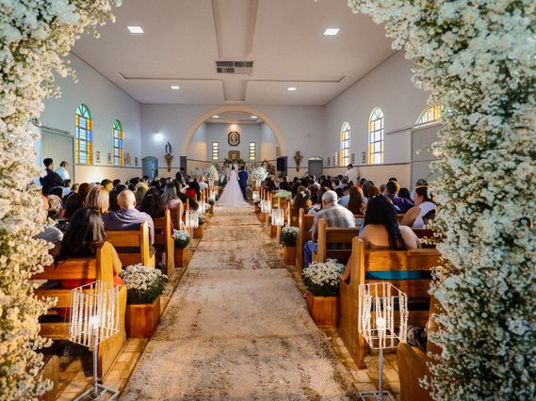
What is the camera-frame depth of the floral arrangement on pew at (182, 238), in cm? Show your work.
Edge pixels: (181, 230), (181, 248)
Physical size across the view ≈ 27.5 cm
Size in pixels = 248 - 230 = 18 px
Focal length ≈ 360 px
Distance from the camera = focal length * physical size / size in pixels = 360 * 27.5 / 18 = 550.0 cm
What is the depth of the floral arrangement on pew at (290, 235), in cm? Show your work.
Edge pixels: (289, 226), (289, 246)
Physical size across the view ≈ 31.7 cm
Size in pixels = 246 - 226 = 20 px
Distance from the camera = focal length * physical size / size in pixels = 360 * 31.7 / 20 = 570.6 cm
